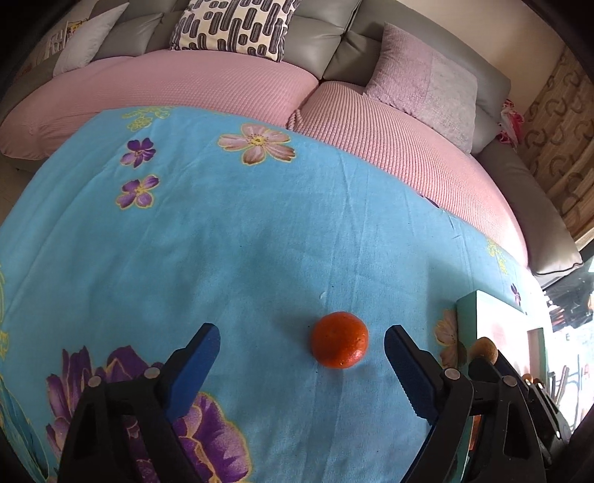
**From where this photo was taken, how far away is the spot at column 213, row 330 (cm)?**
10.4 centimeters.

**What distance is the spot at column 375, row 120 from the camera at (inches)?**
15.5 inches.

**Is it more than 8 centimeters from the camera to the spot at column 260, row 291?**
Yep.

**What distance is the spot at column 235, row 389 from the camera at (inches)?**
4.8 inches.

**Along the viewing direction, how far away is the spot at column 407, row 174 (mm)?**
331 millimeters.

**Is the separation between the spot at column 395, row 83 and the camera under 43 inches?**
Yep.

